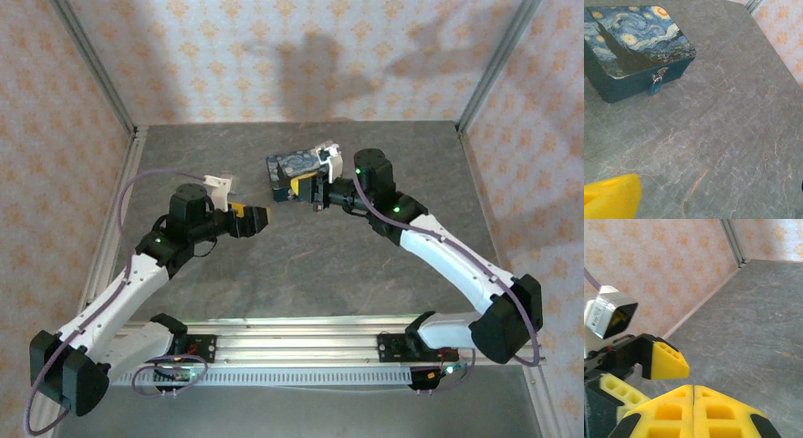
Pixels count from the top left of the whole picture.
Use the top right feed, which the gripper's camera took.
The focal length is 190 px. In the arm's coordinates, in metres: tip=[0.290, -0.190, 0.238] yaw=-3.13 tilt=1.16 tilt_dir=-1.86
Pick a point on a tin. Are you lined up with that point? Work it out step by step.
Tin: at (629, 45)
Going straight down, the gripper lands at: (626, 217)
Error right in the picture ≈ -0.070 m
Error up in the picture ≈ 0.221 m
Picture right, in the arm's axes = (cos(yaw), sin(yaw)) = (cos(-3.13), sin(-3.13)) = (-1.000, -0.012)
Picture up, in the arm's axes = (-sin(yaw), cos(yaw)) = (0.012, -1.000)
Move = error right × picture right + error up × picture up = -0.070 × (-1.000, -0.012) + 0.221 × (0.012, -1.000) = (0.073, -0.220) m
New position = tip + move = (0.290, -0.190) + (0.073, -0.220) = (0.363, -0.410) m
Distance to move = √(0.073² + (-0.220)²) = 0.232 m
Lined up (within 0.02 m)? 0.232 ≥ 0.02, so no
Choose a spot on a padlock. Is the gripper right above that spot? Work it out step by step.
Padlock: at (655, 86)
Going straight down, the gripper lands at: (626, 217)
Error right in the picture ≈ -0.009 m (measured in the arm's xy plane; from this camera angle, the point appears right of the landing spot)
Error up in the picture ≈ 0.206 m
Picture right, in the arm's axes = (cos(yaw), sin(yaw)) = (cos(-3.13), sin(-3.13)) = (-1.000, -0.012)
Picture up, in the arm's axes = (-sin(yaw), cos(yaw)) = (0.012, -1.000)
Move = error right × picture right + error up × picture up = -0.009 × (-1.000, -0.012) + 0.206 × (0.012, -1.000) = (0.011, -0.206) m
New position = tip + move = (0.290, -0.190) + (0.011, -0.206) = (0.301, -0.396) m
Distance to move = √(0.011² + (-0.206)²) = 0.206 m
Lined up (within 0.02 m)? 0.206 ≥ 0.02, so no
